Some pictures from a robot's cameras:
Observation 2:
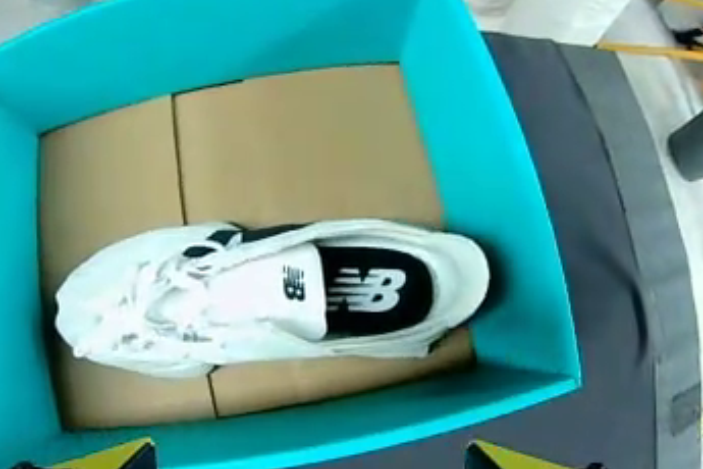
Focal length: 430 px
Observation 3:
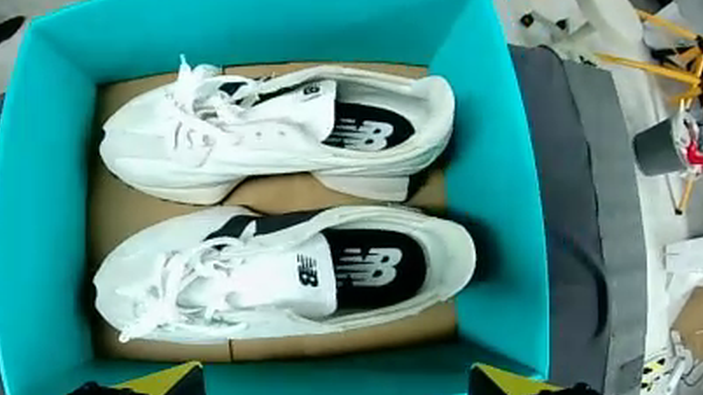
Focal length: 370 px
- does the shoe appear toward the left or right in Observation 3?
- Left.
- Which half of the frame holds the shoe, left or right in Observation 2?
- Left.
